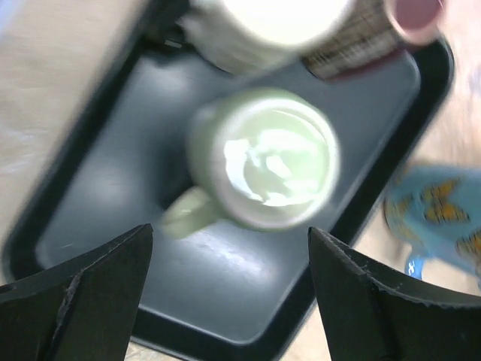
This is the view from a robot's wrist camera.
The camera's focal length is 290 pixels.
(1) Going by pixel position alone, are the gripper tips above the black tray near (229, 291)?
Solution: yes
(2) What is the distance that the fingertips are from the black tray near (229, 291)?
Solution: approximately 13.9 cm
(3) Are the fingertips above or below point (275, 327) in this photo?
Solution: above
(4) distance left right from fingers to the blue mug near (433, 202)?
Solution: 16.0 cm to the right
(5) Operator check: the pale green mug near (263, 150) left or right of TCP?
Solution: right
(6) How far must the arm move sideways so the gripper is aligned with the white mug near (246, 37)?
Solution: 0.9 cm to the right
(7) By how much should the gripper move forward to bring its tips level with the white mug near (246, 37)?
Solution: approximately 7.9 cm
